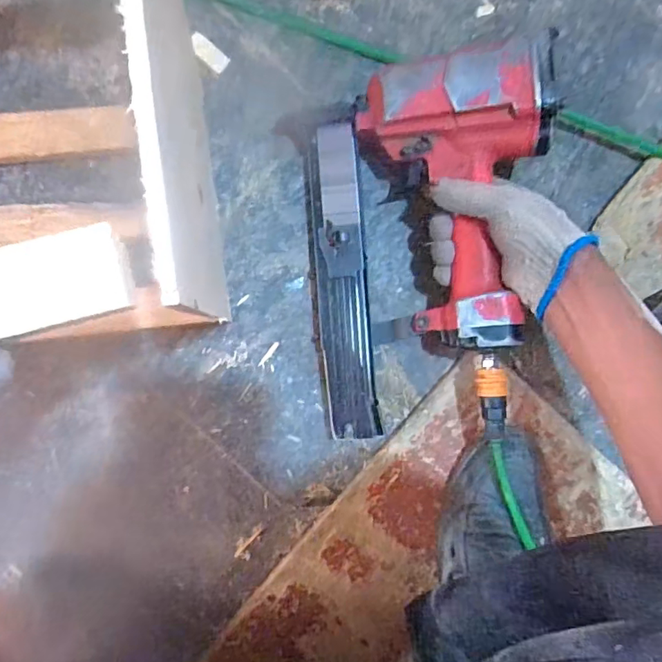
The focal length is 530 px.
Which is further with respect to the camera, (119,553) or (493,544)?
(119,553)

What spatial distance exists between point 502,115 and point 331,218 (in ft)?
0.542

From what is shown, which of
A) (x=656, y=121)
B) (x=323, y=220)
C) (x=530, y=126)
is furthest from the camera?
(x=656, y=121)

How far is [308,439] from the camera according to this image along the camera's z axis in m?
0.504

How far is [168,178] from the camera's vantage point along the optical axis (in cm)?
47.0

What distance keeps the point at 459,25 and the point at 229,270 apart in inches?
12.93

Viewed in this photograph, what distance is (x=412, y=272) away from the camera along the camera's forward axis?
51.4 centimetres

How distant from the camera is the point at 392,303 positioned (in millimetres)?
510

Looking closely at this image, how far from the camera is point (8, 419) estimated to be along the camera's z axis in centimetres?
48.7

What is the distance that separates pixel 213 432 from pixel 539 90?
406 millimetres

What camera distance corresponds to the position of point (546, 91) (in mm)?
424

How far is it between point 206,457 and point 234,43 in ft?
1.280

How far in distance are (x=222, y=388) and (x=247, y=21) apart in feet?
1.146

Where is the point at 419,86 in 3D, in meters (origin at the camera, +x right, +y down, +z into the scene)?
(0.074, -0.203, 0.442)

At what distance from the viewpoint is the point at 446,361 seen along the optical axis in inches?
20.29

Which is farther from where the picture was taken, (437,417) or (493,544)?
(437,417)

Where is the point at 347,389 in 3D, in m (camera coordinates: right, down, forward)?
(0.015, 0.053, 0.481)

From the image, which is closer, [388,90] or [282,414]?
[388,90]

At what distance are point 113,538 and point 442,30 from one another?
57.5 cm

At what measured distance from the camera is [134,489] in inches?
19.57

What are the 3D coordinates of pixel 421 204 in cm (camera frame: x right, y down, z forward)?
(8.7, -12.1, 51.0)

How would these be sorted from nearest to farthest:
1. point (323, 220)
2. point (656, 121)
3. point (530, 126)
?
point (530, 126) → point (323, 220) → point (656, 121)

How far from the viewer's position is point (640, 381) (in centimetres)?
35.8
